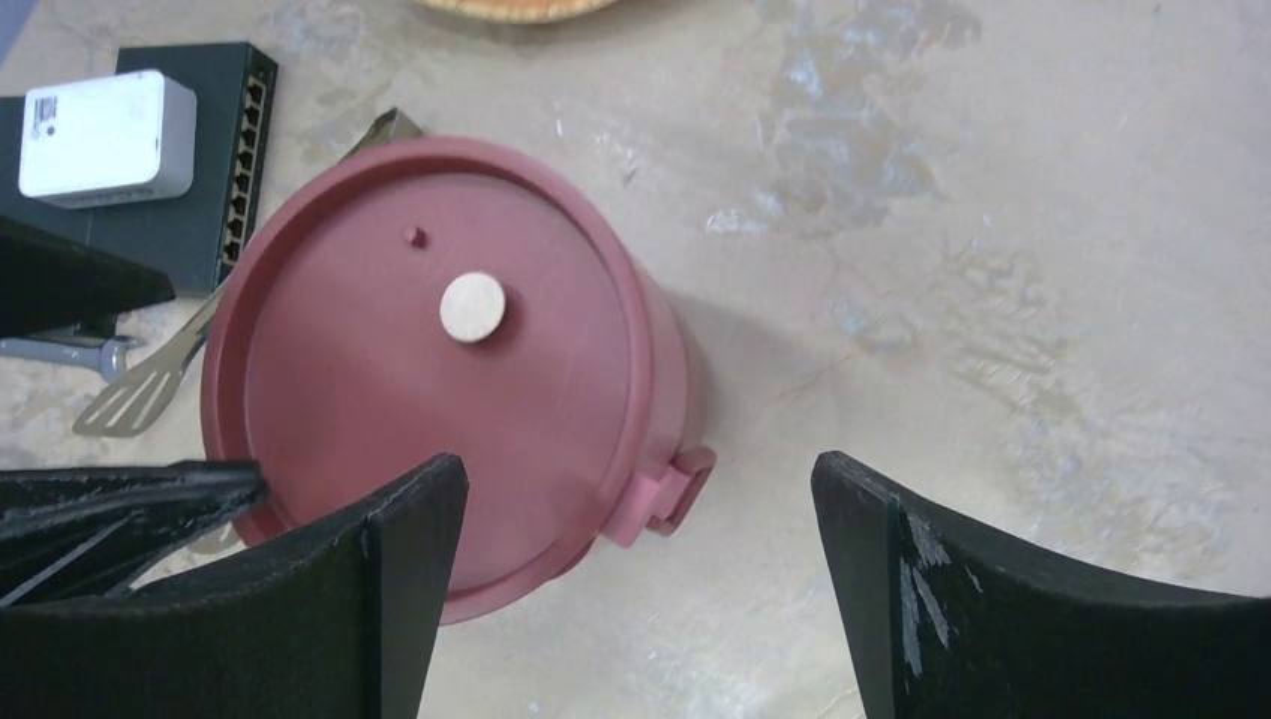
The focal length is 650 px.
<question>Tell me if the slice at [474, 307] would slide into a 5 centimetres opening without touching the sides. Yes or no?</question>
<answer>Yes.</answer>
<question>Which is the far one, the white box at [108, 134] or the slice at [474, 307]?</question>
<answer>The white box.</answer>
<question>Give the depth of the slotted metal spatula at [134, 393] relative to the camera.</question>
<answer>41.2 centimetres.</answer>
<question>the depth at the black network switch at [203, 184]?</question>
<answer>40.6 centimetres.</answer>
